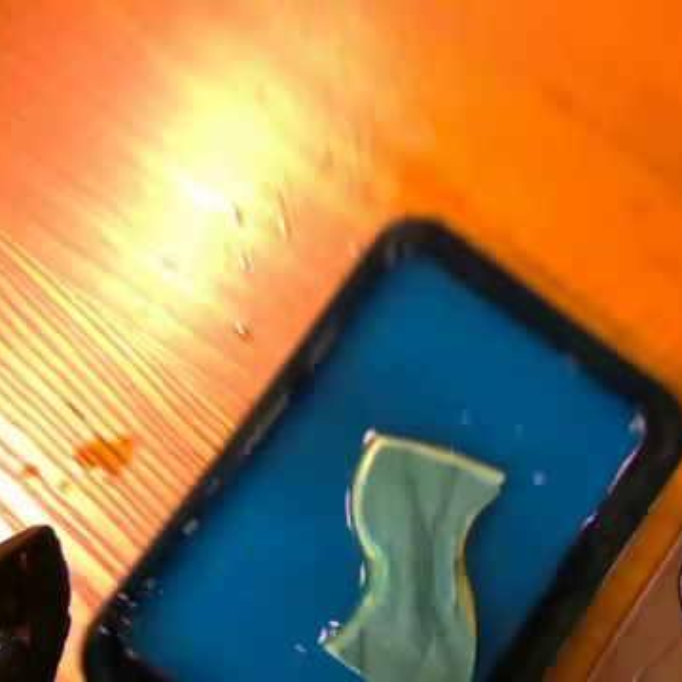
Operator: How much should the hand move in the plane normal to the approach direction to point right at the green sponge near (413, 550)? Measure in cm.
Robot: right by 1.9 cm and down by 14.7 cm
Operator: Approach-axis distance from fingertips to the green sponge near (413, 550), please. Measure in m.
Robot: about 0.150 m
